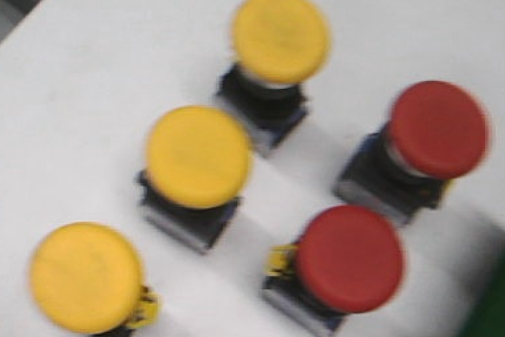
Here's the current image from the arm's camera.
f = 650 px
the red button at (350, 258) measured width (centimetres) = 3.7
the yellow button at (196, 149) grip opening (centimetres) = 3.7
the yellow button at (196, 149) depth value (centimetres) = 22.8
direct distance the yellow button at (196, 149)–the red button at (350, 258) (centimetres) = 6.6
